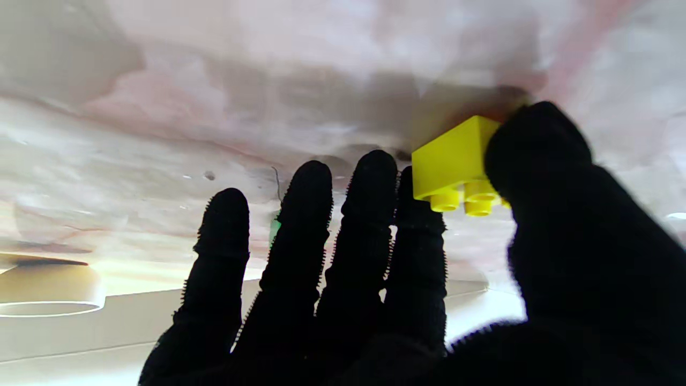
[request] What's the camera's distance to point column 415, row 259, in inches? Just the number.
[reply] 4.3
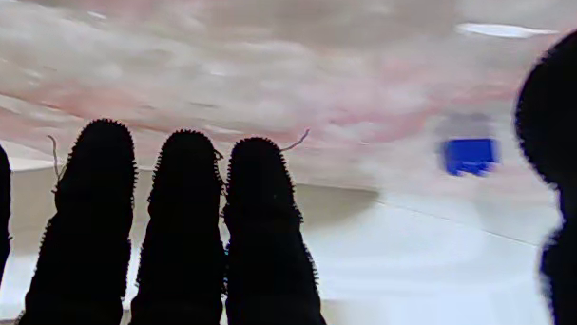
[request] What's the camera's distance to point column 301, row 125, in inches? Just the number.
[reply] 15.8
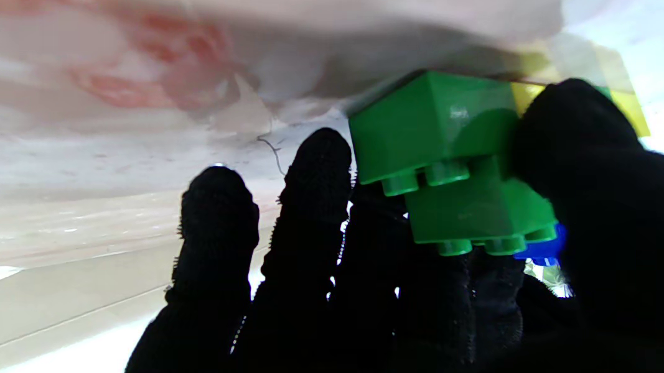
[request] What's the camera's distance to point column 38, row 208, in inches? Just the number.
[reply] 5.1
